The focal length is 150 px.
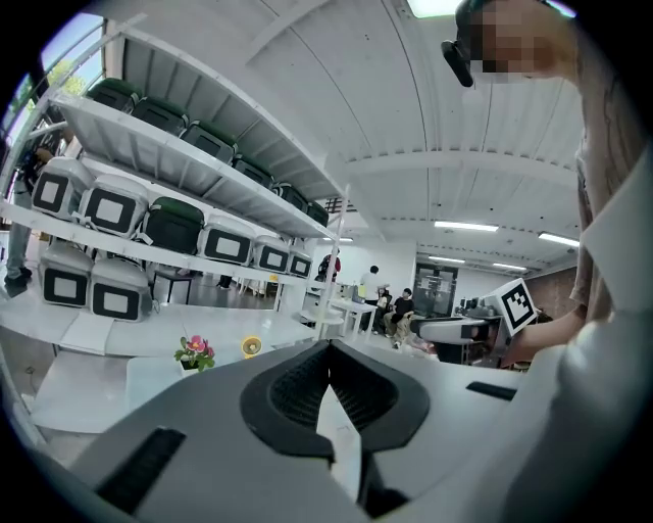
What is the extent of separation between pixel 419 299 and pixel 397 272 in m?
1.800

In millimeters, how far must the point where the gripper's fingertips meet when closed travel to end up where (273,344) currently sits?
889

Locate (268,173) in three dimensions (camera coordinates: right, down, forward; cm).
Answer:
(-36.7, -57.7, 86.2)

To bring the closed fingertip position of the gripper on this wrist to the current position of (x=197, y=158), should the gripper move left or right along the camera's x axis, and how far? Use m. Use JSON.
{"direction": "left", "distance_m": 0.533}

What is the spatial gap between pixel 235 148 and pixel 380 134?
5.961ft

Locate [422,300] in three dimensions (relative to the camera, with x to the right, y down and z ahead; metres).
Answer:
(3.606, 1.394, 5.141)

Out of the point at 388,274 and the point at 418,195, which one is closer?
the point at 418,195

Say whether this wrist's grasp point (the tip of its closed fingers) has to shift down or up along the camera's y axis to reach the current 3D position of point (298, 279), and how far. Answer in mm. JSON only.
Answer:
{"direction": "down", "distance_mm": 54}

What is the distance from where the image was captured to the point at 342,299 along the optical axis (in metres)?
2.748

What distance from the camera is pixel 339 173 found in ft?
7.007

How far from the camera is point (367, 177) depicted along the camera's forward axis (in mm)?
2466

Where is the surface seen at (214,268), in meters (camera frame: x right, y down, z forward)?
(-0.493, 0.020, 0.592)

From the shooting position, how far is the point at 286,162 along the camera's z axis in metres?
1.067

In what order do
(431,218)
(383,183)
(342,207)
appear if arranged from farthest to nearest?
(431,218) → (383,183) → (342,207)

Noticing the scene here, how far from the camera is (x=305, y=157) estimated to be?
94.5 centimetres

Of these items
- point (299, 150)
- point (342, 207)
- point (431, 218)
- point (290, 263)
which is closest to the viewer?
point (299, 150)

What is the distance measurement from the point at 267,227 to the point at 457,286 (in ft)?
21.146

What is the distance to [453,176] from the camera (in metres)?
1.774

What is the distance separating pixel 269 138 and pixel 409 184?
243.9 cm

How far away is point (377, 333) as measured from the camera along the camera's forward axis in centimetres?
349.1

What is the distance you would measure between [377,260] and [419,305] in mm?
2520

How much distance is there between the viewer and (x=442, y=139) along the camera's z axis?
4.287 feet

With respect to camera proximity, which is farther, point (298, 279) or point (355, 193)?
point (355, 193)

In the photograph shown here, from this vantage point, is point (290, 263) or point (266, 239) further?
point (290, 263)

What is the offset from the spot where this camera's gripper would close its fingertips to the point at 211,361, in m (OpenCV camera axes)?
(-0.368, 0.252, 0.258)

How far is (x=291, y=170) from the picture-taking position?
1.155 metres

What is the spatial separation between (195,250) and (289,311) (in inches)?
46.63
